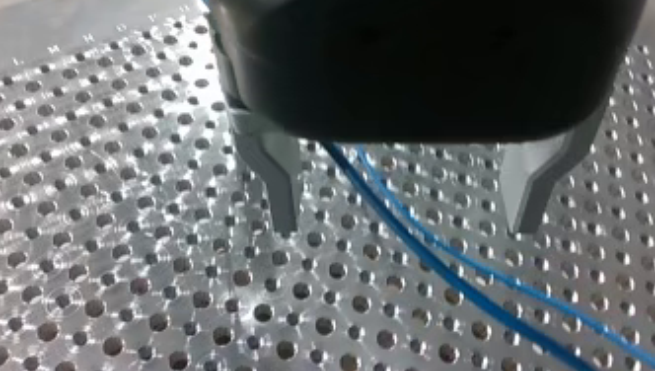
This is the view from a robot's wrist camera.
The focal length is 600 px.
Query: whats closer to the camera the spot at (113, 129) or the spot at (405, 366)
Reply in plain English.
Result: Between the spot at (113, 129) and the spot at (405, 366), the one closer to the camera is the spot at (405, 366).
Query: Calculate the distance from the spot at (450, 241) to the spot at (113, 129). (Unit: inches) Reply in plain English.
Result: Between the spot at (450, 241) and the spot at (113, 129), the distance is 7.4 in.
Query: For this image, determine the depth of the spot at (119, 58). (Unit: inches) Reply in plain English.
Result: The distance between the lens and the spot at (119, 58) is 14.1 in.
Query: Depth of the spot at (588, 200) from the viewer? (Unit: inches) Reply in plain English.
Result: From the viewpoint of this photo, the spot at (588, 200) is 12.7 in away.
